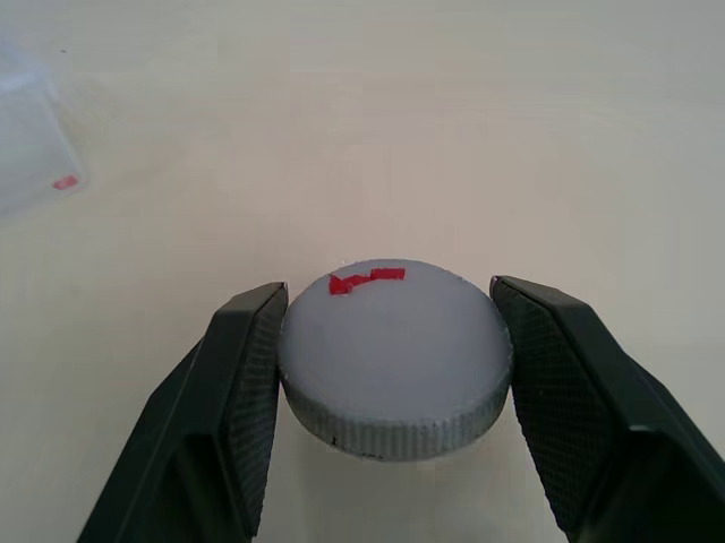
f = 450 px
The picture puts the lid at column 393, row 353 at a depth of 8.0 centimetres.
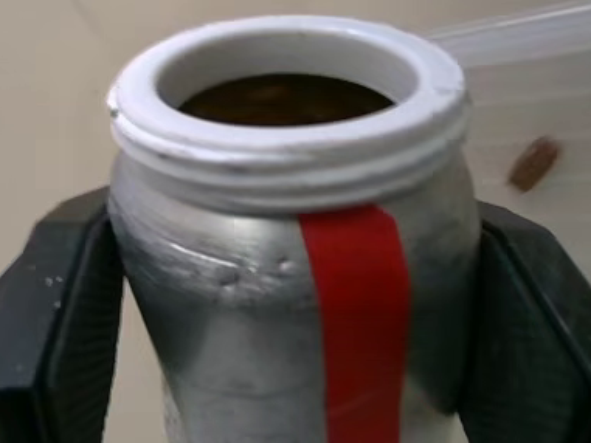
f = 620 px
The picture puts the jar at column 314, row 257 at a depth of 6.3 centimetres.
